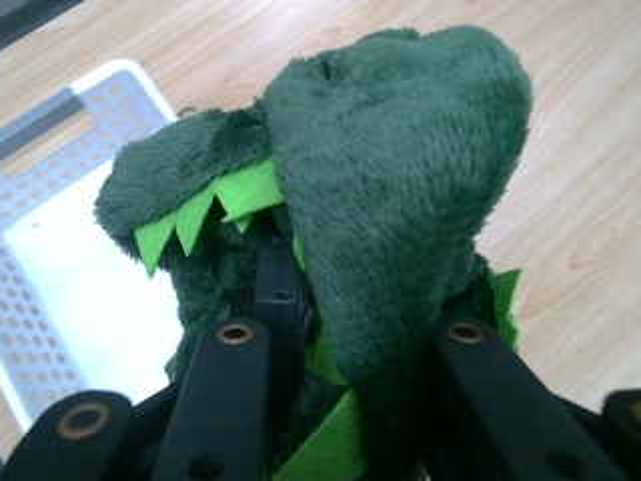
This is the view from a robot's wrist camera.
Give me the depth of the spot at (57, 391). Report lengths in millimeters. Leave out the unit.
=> 259
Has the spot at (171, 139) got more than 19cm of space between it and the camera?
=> No.
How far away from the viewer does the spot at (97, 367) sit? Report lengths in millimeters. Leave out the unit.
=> 298
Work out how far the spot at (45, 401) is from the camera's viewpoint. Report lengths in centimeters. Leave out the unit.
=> 24.2
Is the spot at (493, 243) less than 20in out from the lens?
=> Yes.
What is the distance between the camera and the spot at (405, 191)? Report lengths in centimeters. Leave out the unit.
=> 6.2
